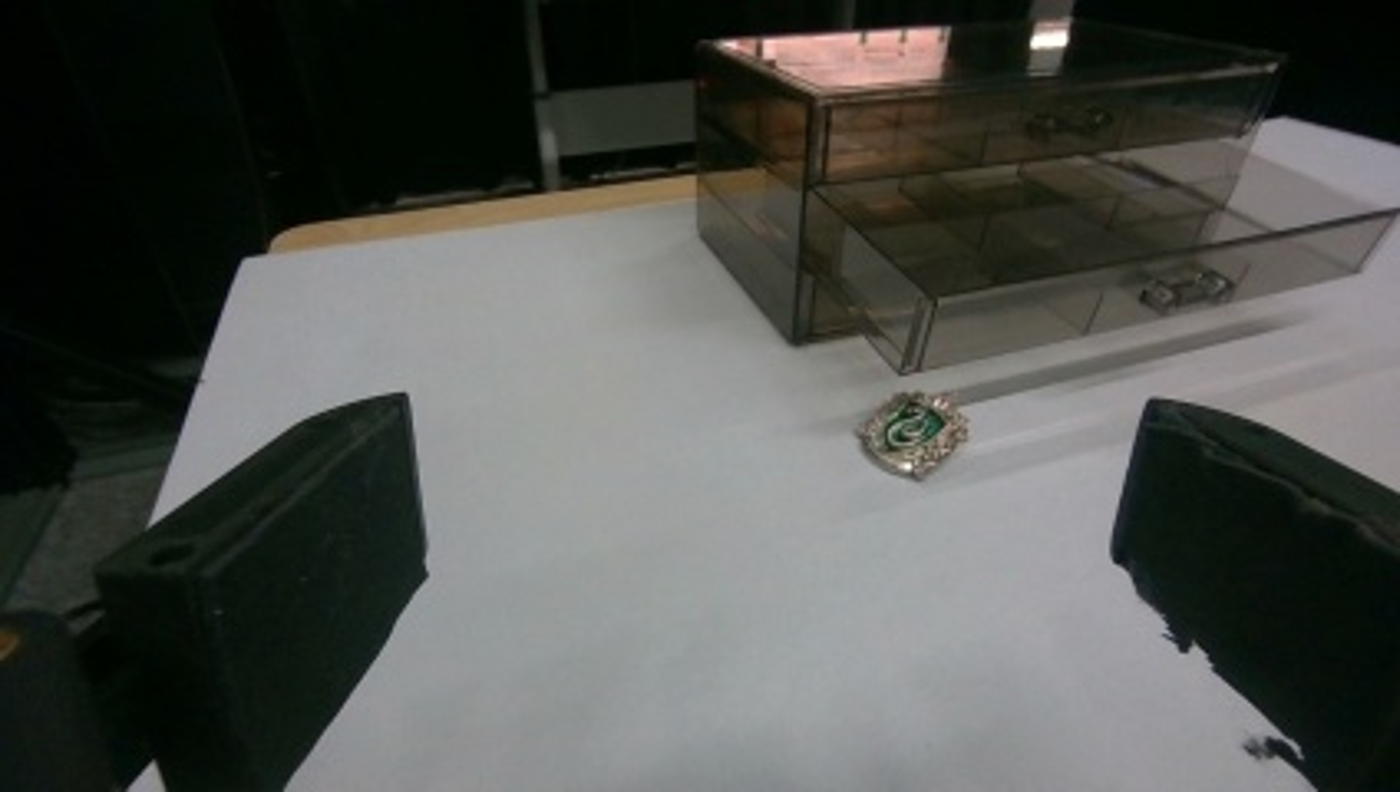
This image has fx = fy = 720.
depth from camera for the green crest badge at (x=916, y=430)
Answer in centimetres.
Estimated at 25.8 centimetres.
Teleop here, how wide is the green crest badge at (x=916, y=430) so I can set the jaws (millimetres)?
I'd say 36 millimetres.
